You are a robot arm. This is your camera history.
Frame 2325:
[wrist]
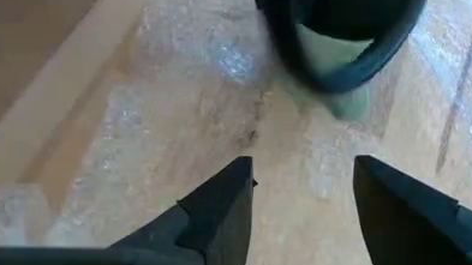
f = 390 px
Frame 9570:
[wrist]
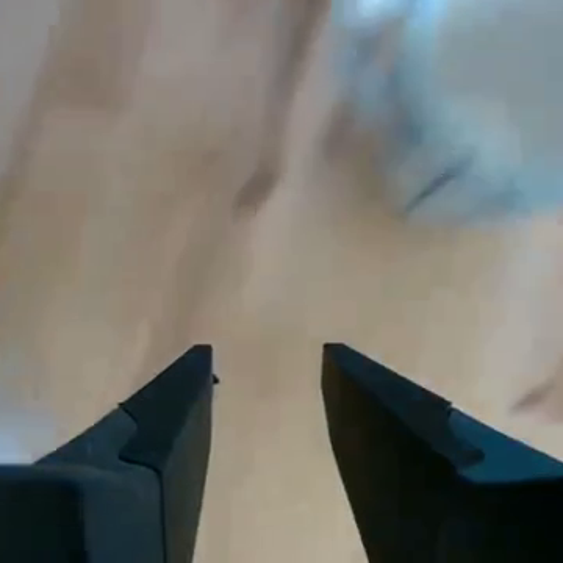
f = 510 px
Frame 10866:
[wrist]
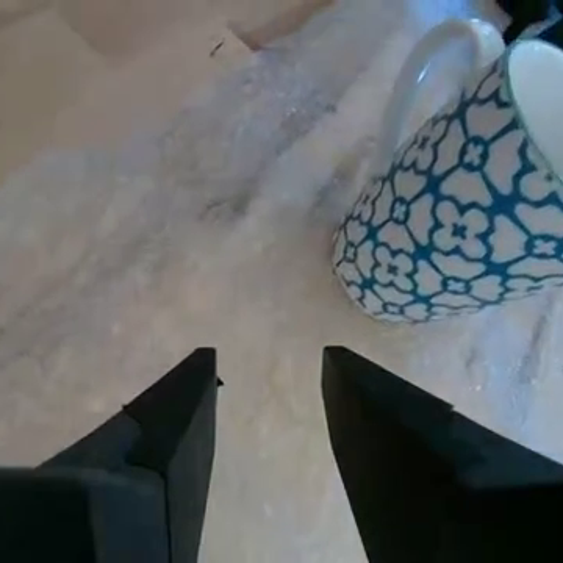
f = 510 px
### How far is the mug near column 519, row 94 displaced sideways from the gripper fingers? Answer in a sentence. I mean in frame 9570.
Lining my fingers up with the mug near column 519, row 94 takes a sideways move of 14 cm right.

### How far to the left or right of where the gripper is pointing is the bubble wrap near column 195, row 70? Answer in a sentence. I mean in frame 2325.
With respect to the gripper tips, the lateral displacement of the bubble wrap near column 195, row 70 is 6 cm left.

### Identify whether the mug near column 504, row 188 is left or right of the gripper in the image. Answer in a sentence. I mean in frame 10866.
To line up with the mug near column 504, row 188, the gripper must shift right.

